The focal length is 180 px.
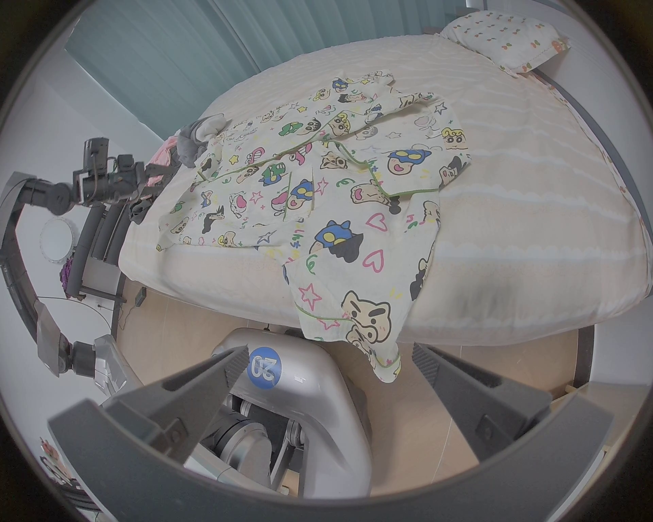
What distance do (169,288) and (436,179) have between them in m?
0.565

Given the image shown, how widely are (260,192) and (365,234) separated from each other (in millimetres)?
184

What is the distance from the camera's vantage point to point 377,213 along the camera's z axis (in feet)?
0.588

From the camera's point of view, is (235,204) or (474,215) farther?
(235,204)

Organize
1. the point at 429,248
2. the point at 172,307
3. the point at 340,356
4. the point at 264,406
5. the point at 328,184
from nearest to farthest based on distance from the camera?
the point at 429,248 < the point at 328,184 < the point at 264,406 < the point at 340,356 < the point at 172,307

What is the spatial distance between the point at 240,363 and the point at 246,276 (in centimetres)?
16.5

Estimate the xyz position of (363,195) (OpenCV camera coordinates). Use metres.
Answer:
(0.043, -0.075, 0.191)

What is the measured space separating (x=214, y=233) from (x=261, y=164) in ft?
0.496

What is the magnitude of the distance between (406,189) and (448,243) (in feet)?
0.234

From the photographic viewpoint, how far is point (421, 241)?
0.156 meters

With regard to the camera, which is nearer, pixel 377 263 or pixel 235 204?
pixel 377 263

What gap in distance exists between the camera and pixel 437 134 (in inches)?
7.60

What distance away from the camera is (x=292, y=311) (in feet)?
0.690

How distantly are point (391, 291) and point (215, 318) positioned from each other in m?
0.919

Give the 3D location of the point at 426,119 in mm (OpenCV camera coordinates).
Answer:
(162, -228, 210)

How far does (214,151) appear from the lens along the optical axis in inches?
14.50

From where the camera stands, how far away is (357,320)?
148mm

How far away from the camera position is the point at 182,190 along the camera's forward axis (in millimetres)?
423

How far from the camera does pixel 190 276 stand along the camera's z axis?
281 mm

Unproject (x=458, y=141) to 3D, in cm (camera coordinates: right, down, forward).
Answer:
(17.7, -16.0, 17.0)

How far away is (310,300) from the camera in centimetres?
18.1

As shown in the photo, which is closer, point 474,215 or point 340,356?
point 474,215

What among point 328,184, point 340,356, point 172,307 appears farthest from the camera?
point 172,307
